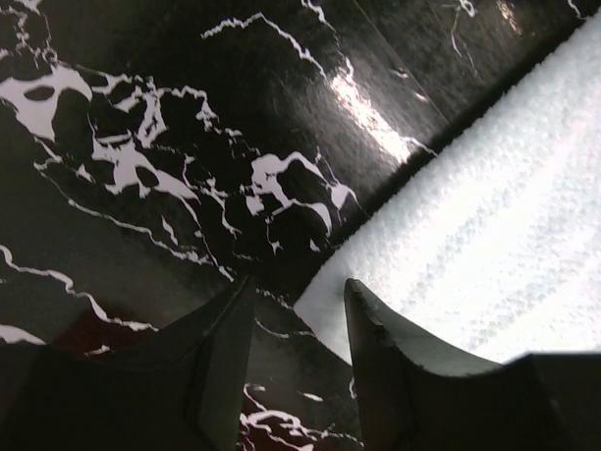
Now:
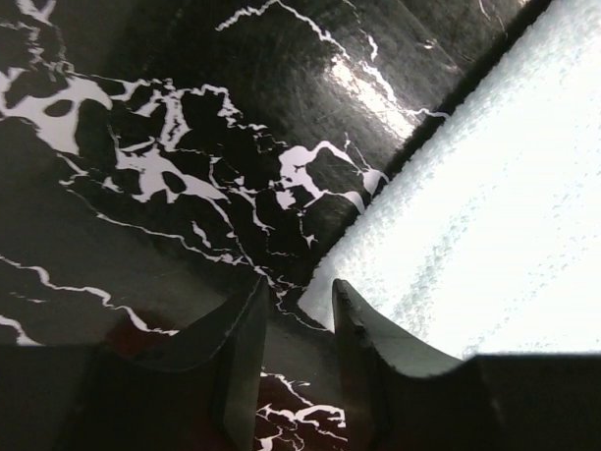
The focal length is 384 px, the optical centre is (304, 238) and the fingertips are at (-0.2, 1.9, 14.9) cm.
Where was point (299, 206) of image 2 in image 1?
[267, 213]
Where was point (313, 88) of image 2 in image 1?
[289, 102]
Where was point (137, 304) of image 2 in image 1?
[100, 292]
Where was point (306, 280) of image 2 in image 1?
[268, 285]
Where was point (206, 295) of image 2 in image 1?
[169, 290]
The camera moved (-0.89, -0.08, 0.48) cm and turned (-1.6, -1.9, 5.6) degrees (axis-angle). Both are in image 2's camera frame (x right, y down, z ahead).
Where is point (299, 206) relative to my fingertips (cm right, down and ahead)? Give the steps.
Same point in image 1: (267, 213)
Lens distortion: small
Without the rotation = (267, 213) rotated by (1.6, 1.9, -5.6) degrees = (277, 205)
Parallax in x = 277 − 299 = -22 px
Pixels from centre = 277 − 304 = -27 px
Depth = (focal length × move right − pixels from centre × move ahead) / parallax = (384 × (-0.89) − (-27) × 0.48) / (-22) = (-341.76 − (-12.96)) / (-22) = -328.8 / (-22) = 14.9 cm
Right of the camera = (x − centre x) × depth / focal length = (299 − 304) × 14.9 / 384 = -0.2 cm
Down from the camera = (y − centre y) × depth / focal length = (206 − 238) × 14.9 / 384 = -1.2 cm
Offset = (right, down, depth) − fingertips = (-0.2, -1.2, 14.9) − (-0.2, 1.9, 14.9) = (0.0, -3.1, 0.0) cm
Between the fingers? no
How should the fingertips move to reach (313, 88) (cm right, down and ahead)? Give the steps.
Same point in image 1: (289, 102)
Lens distortion: small
Without the rotation = (289, 102) rotated by (1.6, 1.9, -5.6) degrees = (288, 92)
Parallax in x = 288 − 313 = -25 px
Pixels from centre = 288 − 304 = -16 px
Depth = (focal length × move right − pixels from centre × move ahead) / parallax = (384 × (-0.89) − (-16) × 0.48) / (-25) = (-341.76 − (-7.68)) / (-25) = -334.08 / (-25) = 13.4 cm
Right of the camera = (x − centre x) × depth / focal length = (313 − 304) × 13.4 / 384 = 0.3 cm
Down from the camera = (y − centre y) × depth / focal length = (88 − 238) × 13.4 / 384 = -5.2 cm
Offset = (right, down, depth) − fingertips = (0.3, -5.2, 13.4) − (-0.2, 1.9, 14.9) = (0.5, -7.1, -1.5) cm
Between the fingers? no
